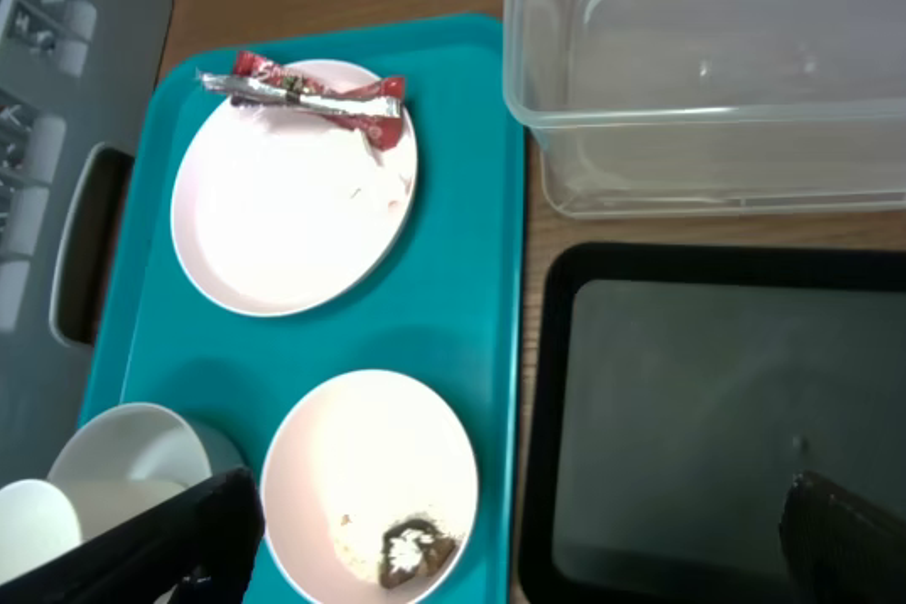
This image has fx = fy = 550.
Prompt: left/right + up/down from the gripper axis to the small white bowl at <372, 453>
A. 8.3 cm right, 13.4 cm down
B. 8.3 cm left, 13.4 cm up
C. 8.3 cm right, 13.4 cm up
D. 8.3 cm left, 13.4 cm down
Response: D.

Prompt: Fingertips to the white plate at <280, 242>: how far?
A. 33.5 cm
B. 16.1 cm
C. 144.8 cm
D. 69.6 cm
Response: A.

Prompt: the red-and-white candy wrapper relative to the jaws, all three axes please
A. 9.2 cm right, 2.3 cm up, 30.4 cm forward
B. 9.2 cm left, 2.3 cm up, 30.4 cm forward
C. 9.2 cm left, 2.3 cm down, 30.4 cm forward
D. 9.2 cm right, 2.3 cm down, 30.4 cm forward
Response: B.

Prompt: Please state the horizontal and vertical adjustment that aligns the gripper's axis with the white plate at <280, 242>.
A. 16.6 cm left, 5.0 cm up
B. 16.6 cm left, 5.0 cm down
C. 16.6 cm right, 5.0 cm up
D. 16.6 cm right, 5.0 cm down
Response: B.

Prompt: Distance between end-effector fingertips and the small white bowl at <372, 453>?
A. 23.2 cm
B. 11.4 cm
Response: A.

